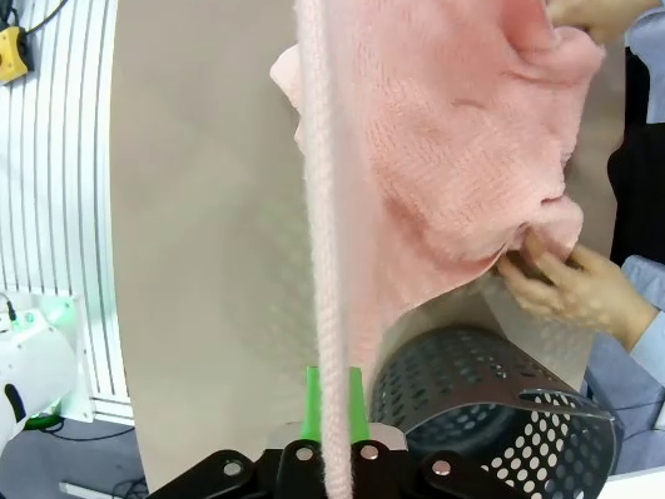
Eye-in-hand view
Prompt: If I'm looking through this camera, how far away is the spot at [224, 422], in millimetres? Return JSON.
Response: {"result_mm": 534}

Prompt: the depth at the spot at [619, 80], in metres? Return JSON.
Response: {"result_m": 0.436}

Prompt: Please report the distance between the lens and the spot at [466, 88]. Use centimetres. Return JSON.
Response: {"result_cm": 40.4}

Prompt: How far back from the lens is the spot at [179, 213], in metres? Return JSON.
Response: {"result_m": 0.478}

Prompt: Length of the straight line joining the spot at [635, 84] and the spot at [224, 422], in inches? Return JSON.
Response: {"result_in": 26.0}

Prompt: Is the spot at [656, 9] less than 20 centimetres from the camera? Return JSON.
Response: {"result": false}

